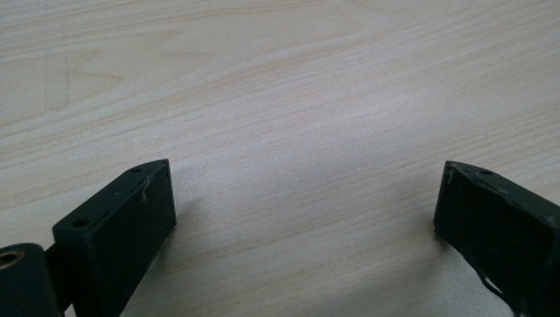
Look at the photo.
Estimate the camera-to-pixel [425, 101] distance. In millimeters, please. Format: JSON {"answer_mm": 120}
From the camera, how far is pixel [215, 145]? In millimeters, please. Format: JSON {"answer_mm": 113}
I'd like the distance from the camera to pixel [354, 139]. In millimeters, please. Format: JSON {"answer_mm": 113}
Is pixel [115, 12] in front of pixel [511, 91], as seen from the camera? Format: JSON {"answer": false}
